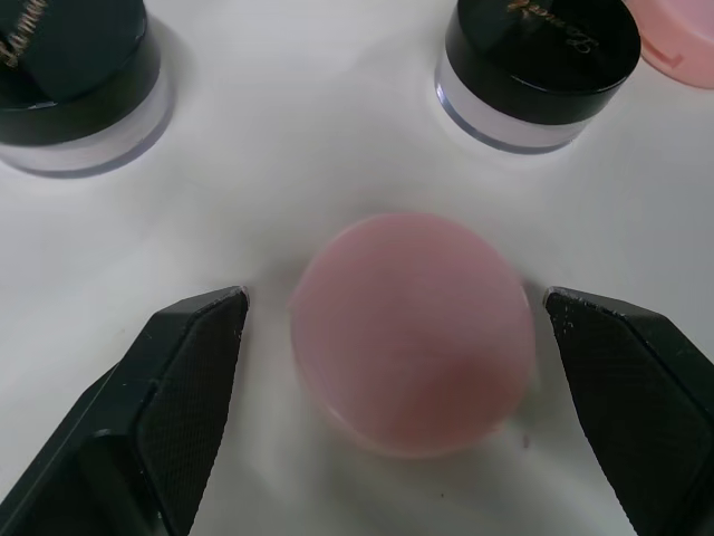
teleop here, will the round pink compact seen at (415, 345) fit between the pads at 79 millimeters open? Yes.
